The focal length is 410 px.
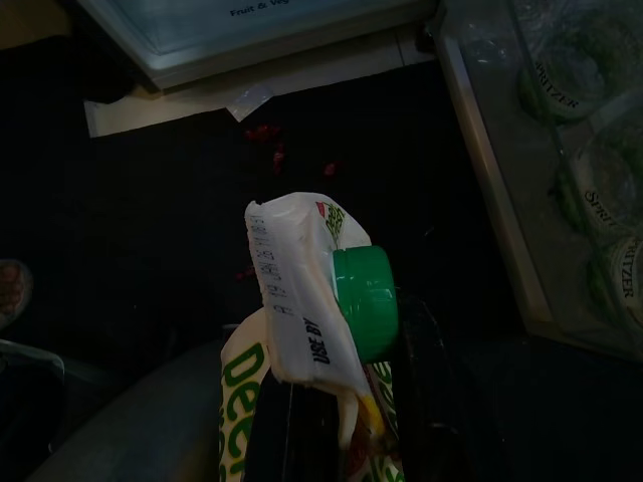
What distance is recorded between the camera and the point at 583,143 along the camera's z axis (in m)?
0.260

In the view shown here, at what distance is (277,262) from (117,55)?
632 millimetres

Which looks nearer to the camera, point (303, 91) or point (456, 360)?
point (456, 360)

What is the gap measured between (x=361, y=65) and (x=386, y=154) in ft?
0.504

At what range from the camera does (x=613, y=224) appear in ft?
0.831

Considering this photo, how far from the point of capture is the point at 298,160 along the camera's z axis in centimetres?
65.7

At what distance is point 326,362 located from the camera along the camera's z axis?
0.222ft

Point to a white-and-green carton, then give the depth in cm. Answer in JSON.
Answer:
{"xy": [301, 290], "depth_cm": 7.4}

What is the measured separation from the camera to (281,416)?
0.213 feet

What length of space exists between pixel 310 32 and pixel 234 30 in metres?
0.115

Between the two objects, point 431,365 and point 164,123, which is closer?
point 431,365

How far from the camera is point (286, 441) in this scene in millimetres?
63

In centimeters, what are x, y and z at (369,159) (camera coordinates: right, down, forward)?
(7.5, -11.6, 64.6)

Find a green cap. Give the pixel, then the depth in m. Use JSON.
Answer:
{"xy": [364, 301], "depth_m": 0.081}

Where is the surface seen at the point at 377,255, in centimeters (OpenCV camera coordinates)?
(1.2, 0.5, 9.0)

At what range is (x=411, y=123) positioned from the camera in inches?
25.40

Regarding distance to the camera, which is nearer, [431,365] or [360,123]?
[431,365]

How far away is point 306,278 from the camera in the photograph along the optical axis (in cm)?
7.6

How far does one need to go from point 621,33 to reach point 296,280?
0.846ft
